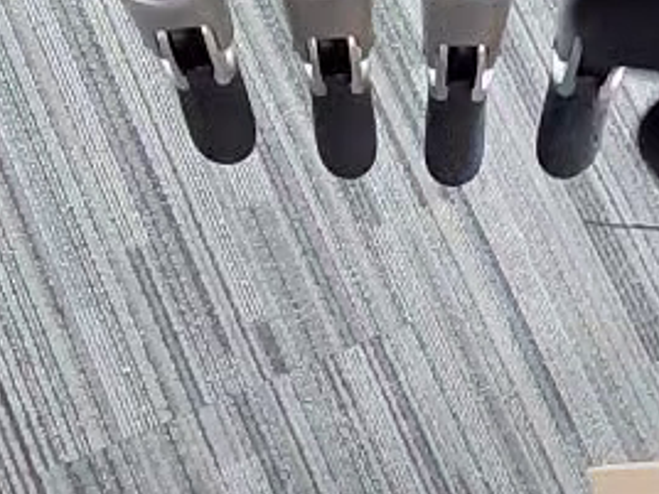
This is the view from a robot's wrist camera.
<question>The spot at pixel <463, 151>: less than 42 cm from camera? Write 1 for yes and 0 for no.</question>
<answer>1</answer>
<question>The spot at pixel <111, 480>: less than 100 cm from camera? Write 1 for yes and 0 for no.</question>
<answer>1</answer>
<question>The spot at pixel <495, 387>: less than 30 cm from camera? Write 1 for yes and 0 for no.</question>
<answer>0</answer>
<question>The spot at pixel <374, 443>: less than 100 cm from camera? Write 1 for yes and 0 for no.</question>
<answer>1</answer>
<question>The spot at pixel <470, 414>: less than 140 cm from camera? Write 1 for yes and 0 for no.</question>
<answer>1</answer>
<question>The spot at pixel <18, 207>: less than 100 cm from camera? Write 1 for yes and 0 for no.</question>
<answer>1</answer>
